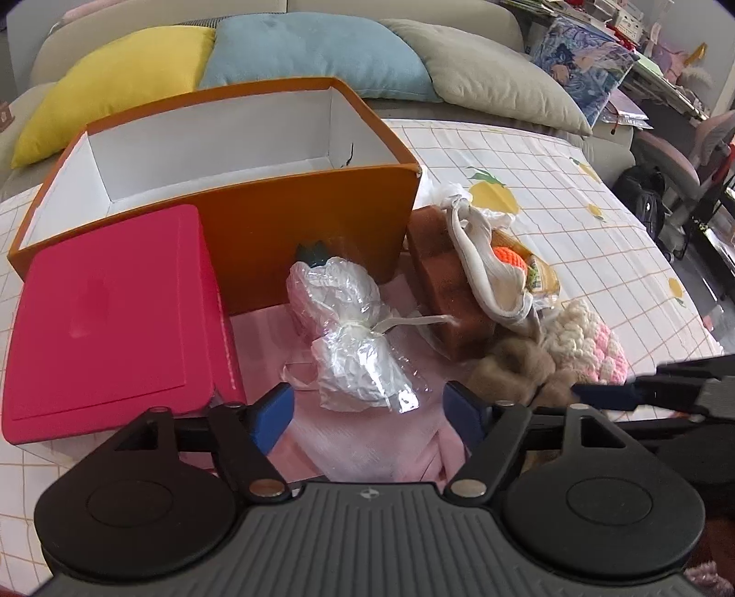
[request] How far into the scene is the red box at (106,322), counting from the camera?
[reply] It's roughly 11.7 cm from the lens.
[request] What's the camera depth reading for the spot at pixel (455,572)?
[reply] I'd say 3.9 cm.
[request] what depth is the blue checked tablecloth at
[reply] I can't tell, because I don't see any blue checked tablecloth.
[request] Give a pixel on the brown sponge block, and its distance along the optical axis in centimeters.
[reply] (446,285), 22.0 cm
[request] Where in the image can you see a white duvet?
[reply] I don't see a white duvet.
